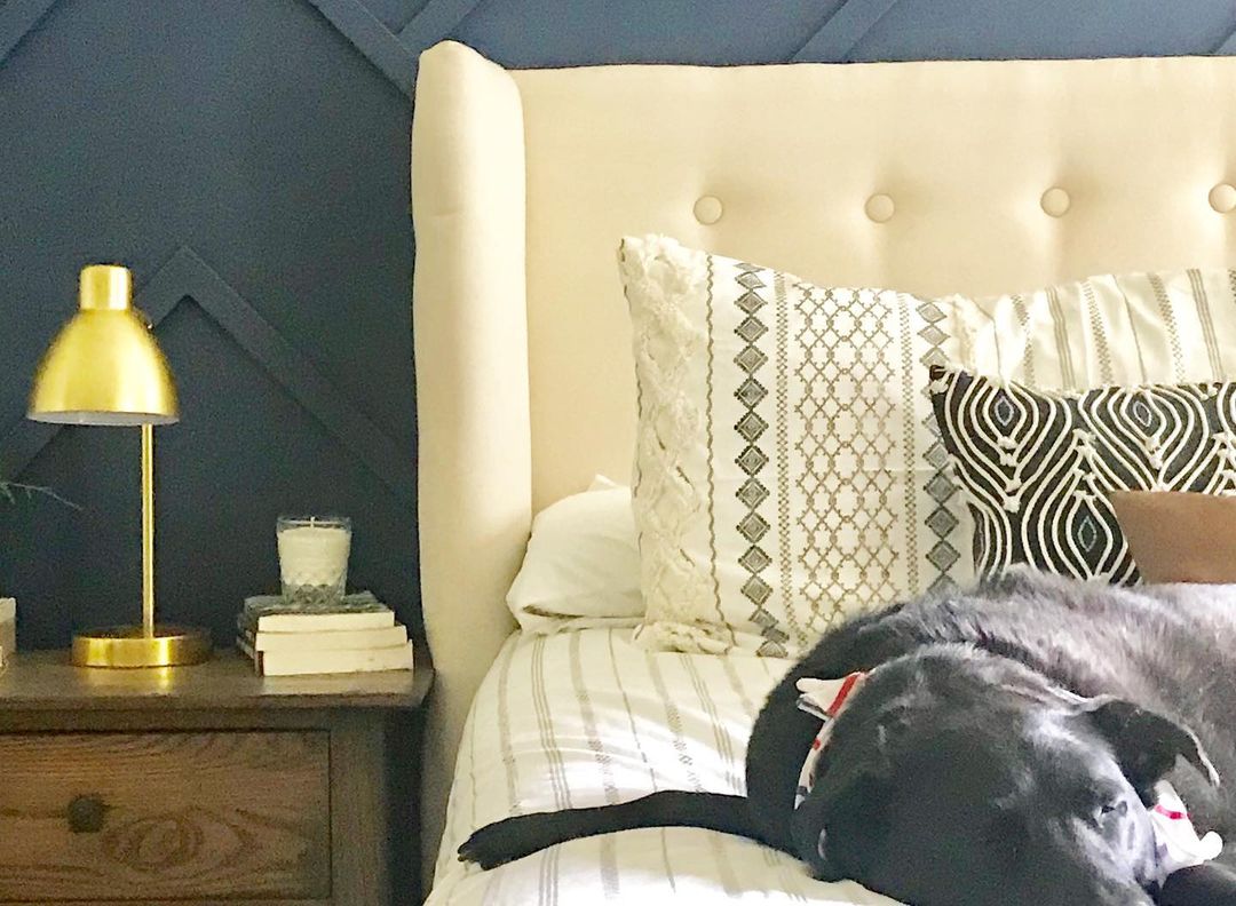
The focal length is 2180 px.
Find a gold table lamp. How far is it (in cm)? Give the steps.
Position in the image: (118, 395)
Edge pixels: (92, 264), (148, 665)
Size in pixels = √((148 - 92)² + (665 - 264)²) = 405 px
Physical size ≈ 46.3 cm
Depth = focal length × physical size / size in pixels = 2180 × 46.3 / 405 = 249.2 cm
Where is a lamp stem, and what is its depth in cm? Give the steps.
Position in the image: (148, 531)
Edge pixels: (148, 424), (148, 636)
Size in pixels = 636 - 424 = 212 px
Physical size ≈ 25.0 cm
Depth = focal length × physical size / size in pixels = 2180 × 25.0 / 212 = 257.1 cm
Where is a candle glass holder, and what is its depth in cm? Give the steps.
Position in the image: (314, 558)
Edge pixels: (313, 516), (314, 609)
Size in pixels = √((314 - 313)² + (609 - 516)²) = 93 px
Physical size ≈ 10.9 cm
Depth = focal length × physical size / size in pixels = 2180 × 10.9 / 93 = 255.5 cm
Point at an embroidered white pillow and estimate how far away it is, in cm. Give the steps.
Position in the image: (783, 451)
Edge pixels: (742, 262), (819, 633)
Size in pixels = √((819 - 742)² + (633 - 262)²) = 379 px
Physical size ≈ 39.8 cm
Depth = focal length × physical size / size in pixels = 2180 × 39.8 / 379 = 228.9 cm
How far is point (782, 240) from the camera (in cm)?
266.4
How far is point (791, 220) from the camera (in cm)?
266.7
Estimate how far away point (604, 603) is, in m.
2.42
